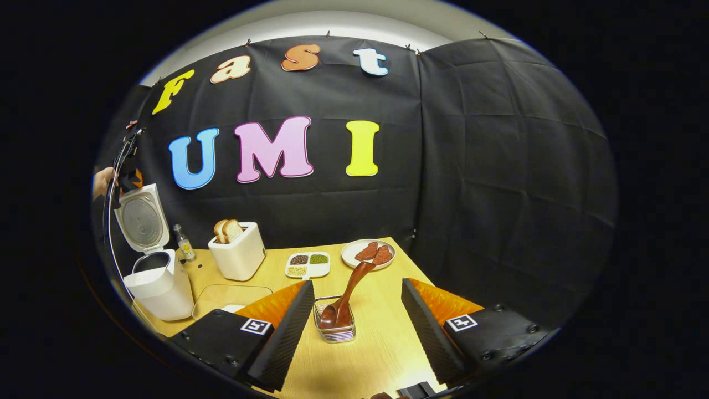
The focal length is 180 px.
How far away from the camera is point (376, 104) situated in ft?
2.490

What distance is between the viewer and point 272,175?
27.54 inches

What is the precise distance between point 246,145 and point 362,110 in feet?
1.889

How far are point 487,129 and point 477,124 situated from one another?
0.062 m

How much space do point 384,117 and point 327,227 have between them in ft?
2.281

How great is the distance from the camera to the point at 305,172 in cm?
74.4

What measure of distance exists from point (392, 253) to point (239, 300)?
1.840ft

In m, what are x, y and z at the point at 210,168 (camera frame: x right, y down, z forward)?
(-0.664, -0.186, 0.584)

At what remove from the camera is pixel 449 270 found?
0.820m

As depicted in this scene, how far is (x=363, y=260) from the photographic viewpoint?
1.986 ft

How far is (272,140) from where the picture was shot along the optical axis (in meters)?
0.658

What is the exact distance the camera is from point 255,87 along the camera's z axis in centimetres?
53.8

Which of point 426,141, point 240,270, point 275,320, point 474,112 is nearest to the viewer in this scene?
point 275,320

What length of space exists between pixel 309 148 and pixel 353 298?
675 mm

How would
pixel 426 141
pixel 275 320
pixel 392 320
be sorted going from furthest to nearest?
pixel 426 141 > pixel 392 320 > pixel 275 320

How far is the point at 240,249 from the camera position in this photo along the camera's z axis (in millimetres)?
454

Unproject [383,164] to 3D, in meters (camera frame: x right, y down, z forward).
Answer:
(0.139, -0.225, 0.854)

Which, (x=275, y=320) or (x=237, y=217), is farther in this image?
(x=237, y=217)

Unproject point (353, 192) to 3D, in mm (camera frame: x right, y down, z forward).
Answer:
(-10, -65, 840)

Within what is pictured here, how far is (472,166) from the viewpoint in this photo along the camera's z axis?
26.75 inches

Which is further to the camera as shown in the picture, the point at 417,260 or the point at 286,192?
the point at 417,260

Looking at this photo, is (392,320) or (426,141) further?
(426,141)

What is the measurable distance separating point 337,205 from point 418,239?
551 mm
